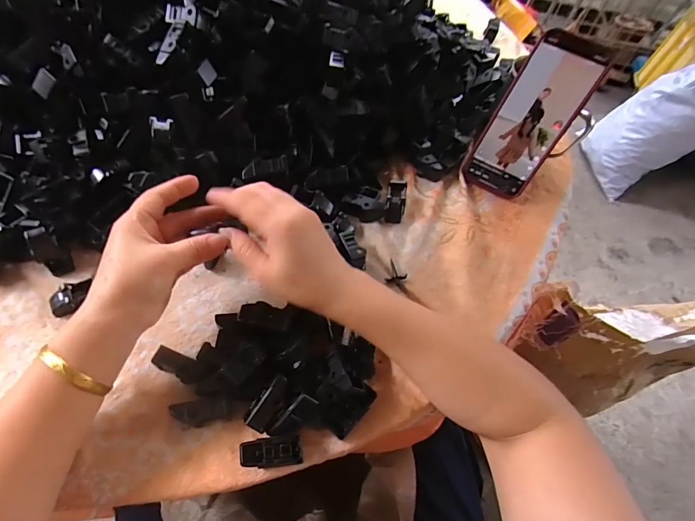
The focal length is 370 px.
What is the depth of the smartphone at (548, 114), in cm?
40.0
